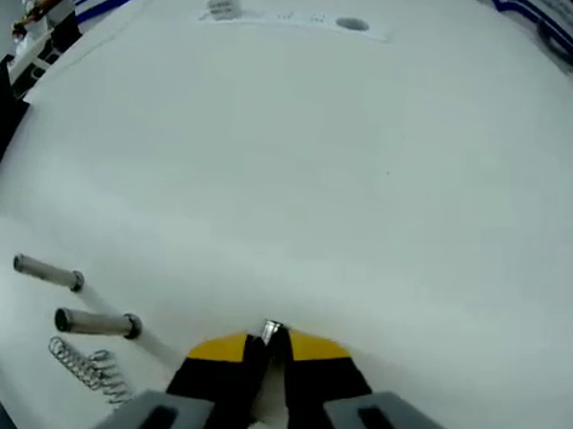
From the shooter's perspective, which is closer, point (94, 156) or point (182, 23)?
point (94, 156)

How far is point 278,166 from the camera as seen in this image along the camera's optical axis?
162mm

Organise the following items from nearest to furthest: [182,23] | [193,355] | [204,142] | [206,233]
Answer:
[193,355], [206,233], [204,142], [182,23]

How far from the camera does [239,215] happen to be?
150 mm

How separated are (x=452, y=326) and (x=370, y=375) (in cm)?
5.5

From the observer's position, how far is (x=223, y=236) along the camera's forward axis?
145 millimetres

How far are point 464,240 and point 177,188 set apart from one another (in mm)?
192

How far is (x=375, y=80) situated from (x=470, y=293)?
0.18 m

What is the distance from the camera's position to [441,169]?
0.15 m

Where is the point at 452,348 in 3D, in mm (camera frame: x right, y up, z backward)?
(97, -77, -110)

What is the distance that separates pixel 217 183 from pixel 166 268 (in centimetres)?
6.3

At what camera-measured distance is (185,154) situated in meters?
0.17

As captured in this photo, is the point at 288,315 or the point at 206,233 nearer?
the point at 288,315

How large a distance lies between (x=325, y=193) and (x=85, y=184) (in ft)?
0.65

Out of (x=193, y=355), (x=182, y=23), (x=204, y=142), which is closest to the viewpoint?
(x=193, y=355)

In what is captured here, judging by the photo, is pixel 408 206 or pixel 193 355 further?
pixel 408 206

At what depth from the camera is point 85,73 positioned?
26.5 centimetres

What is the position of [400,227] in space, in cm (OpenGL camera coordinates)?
(6.7, -0.7, -14.1)

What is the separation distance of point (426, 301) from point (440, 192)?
7.2 centimetres

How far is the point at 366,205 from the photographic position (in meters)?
0.15

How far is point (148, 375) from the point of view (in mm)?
113

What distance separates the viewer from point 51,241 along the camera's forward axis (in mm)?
151

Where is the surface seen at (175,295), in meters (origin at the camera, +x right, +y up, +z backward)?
(-0.064, -0.047, -0.132)
